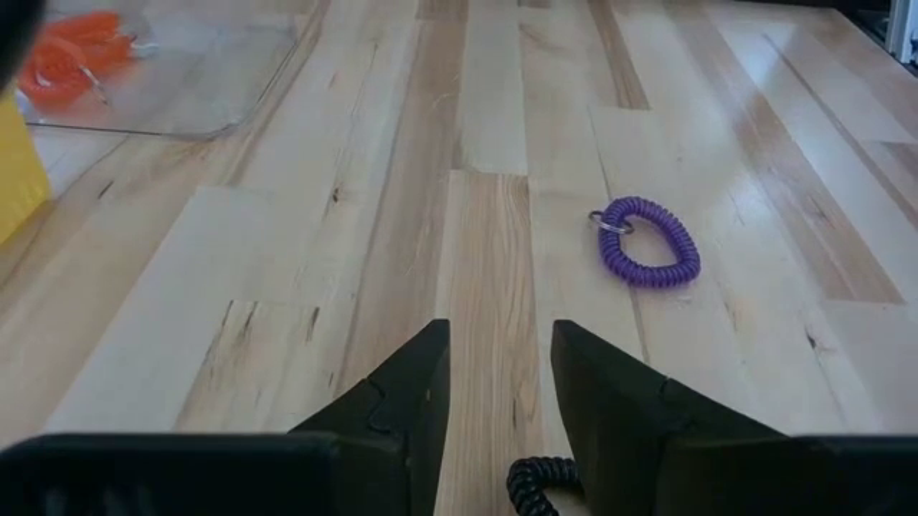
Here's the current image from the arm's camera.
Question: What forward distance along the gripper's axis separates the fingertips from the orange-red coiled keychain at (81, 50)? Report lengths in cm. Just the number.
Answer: 22.5

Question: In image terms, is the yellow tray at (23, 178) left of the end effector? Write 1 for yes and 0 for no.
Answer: 1

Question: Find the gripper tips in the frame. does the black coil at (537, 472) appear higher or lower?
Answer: lower

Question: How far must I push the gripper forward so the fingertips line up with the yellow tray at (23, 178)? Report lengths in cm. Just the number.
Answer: 11.3

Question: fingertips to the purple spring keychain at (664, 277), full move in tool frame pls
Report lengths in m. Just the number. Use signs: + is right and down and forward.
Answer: [0.081, 0.022, 0.098]

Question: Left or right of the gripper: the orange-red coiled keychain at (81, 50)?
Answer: left

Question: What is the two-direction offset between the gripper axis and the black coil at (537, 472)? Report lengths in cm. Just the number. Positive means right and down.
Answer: [1.4, 5.8]

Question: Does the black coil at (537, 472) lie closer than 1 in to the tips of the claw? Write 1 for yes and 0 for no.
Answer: 0

